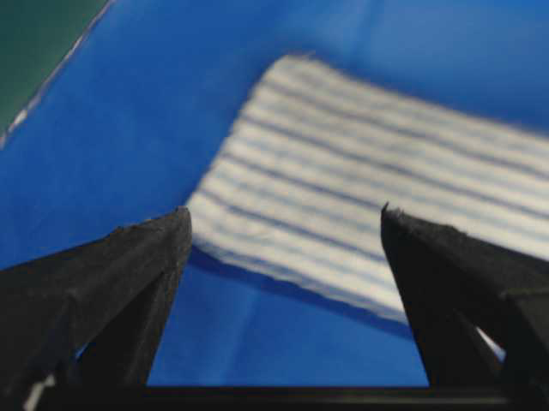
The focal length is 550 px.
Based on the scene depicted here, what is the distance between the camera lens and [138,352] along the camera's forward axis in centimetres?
12.0

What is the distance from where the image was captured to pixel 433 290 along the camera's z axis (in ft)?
0.38

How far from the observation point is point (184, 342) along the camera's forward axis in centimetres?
26.4

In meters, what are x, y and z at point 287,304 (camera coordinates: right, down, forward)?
(0.012, 0.051, 0.274)

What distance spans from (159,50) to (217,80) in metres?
0.05

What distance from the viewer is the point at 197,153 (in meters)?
0.32

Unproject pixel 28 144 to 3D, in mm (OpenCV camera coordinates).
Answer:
(-139, -34, 322)

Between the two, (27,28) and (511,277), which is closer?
(511,277)

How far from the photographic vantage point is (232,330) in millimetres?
268

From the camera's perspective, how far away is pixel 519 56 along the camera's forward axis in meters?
0.35

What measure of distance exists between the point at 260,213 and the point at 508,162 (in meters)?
0.15

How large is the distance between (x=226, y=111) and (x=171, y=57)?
5.8 cm

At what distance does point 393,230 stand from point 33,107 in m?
0.27

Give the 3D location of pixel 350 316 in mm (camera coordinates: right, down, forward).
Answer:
(42, 57, 270)

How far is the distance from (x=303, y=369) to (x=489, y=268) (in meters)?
0.17

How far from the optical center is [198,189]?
0.996 ft

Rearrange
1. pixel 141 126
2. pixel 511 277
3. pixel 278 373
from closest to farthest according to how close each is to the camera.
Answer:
pixel 511 277 → pixel 278 373 → pixel 141 126

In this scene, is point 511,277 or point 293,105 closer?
point 511,277

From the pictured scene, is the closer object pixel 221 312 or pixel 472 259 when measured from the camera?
pixel 472 259

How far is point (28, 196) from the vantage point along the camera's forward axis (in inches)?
11.96

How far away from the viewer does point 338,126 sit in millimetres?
325

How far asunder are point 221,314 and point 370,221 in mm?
94

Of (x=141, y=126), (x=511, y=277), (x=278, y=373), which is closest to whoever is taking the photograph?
(x=511, y=277)
